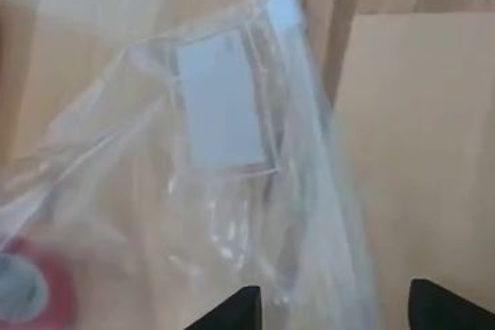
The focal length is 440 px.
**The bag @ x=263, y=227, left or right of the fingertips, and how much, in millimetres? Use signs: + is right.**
-21

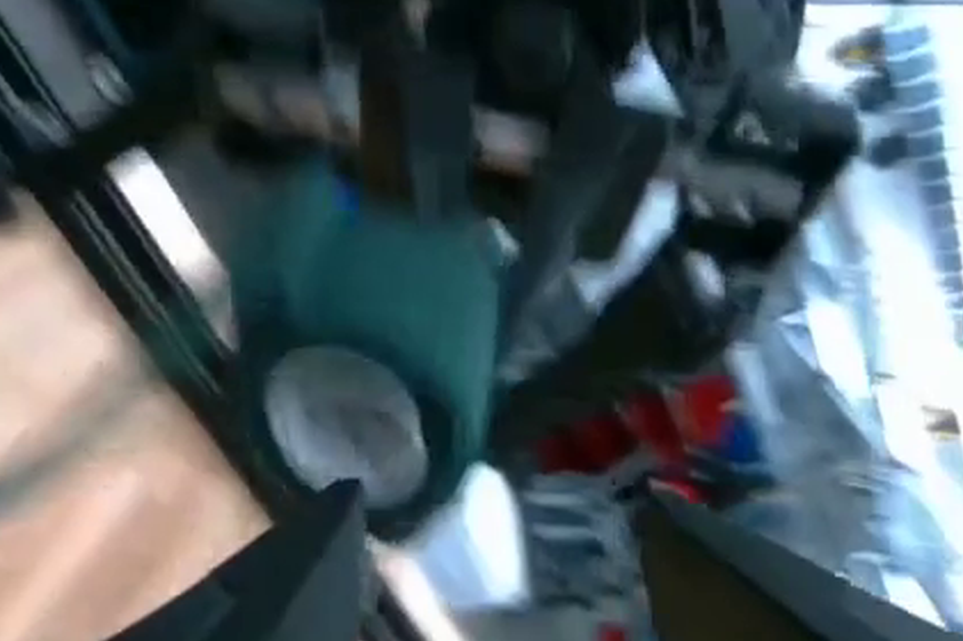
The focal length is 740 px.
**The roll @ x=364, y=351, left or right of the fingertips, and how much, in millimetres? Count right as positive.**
-23

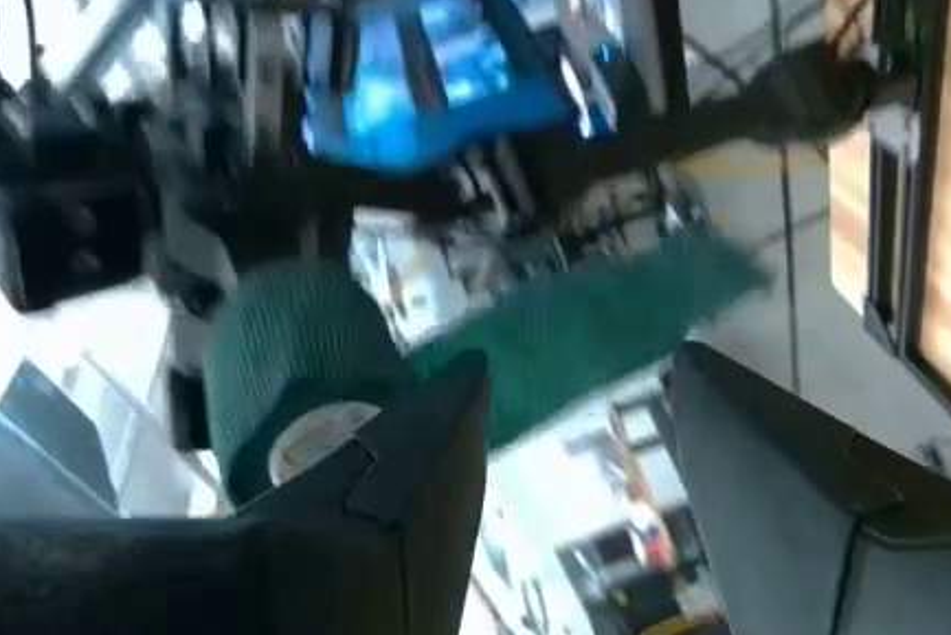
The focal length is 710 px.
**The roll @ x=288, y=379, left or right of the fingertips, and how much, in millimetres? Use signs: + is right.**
-66

